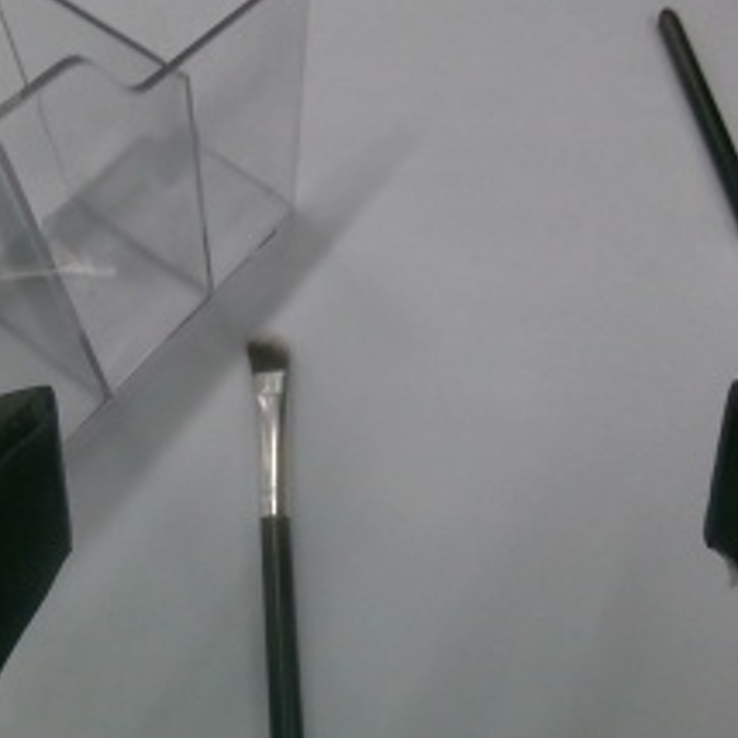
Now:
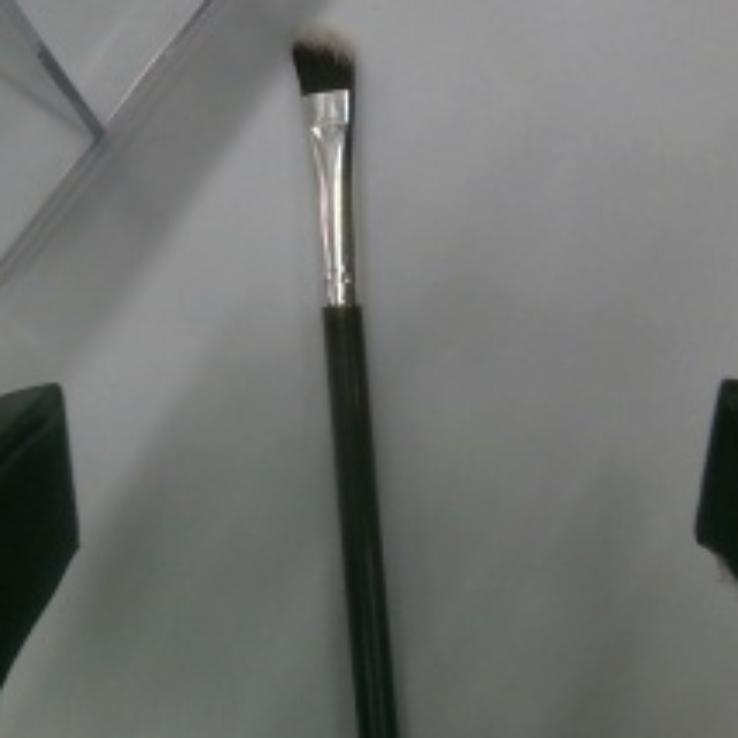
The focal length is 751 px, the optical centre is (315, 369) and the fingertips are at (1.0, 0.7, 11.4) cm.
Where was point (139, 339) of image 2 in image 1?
[120, 542]
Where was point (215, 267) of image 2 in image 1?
[181, 489]
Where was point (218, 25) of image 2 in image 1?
[195, 332]
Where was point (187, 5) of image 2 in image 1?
[176, 318]
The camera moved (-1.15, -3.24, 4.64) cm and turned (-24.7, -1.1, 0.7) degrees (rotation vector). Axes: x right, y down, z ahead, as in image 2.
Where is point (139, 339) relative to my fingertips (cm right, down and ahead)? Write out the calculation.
Match in image 1: (120, 542)
Lens distortion: small
With the camera's turn undone = (120, 542) rotated by (24.7, 1.1, -0.7) degrees = (137, 215)
Parallax in y = 215 − 339 = -124 px
Pixels from centre = 215 − 369 = -154 px
Depth = (focal length × move down − pixels from centre × move ahead) ÷ parallax = (751 × (-3.24) − (-154) × 4.64) ÷ (-124) = (-2433.24 − (-714.56)) ÷ (-124) = -1718.68 ÷ (-124) = 13.9 cm
Right of the camera = (x − centre x) × depth ÷ focal length = (139 − 315) × 13.9 ÷ 751 = -3.3 cm
Down from the camera = (y − centre y) × depth ÷ focal length = (339 − 369) × 13.9 ÷ 751 = -0.6 cm
From the fingertips = (right, down, depth) − fingertips = (-3.3, -0.6, 13.9) − (1.0, 0.7, 11.4) = (-4.3, -1.3, 2.5) cm
Between the fingers? no
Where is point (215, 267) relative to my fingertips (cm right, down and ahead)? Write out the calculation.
Match in image 1: (181, 489)
Lens distortion: small
With the camera's turn undone = (181, 489) rotated by (24.7, 1.1, -0.7) degrees = (192, 161)
Parallax in y = 161 − 267 = -106 px
Pixels from centre = 161 − 369 = -208 px
Depth = (focal length × move down − pixels from centre × move ahead) ÷ parallax = (751 × (-3.24) − (-208) × 4.64) ÷ (-106) = (-2433.24 − (-965.12)) ÷ (-106) = -1468.12 ÷ (-106) = 13.9 cm
Right of the camera = (x − centre x) × depth ÷ focal length = (215 − 315) × 13.9 ÷ 751 = -1.9 cm
Down from the camera = (y − centre y) × depth ÷ focal length = (267 − 369) × 13.9 ÷ 751 = -1.9 cm
From the fingertips = (right, down, depth) − fingertips = (-1.9, -1.9, 13.9) − (1.0, 0.7, 11.4) = (-2.9, -2.6, 2.5) cm
Between the fingers? no
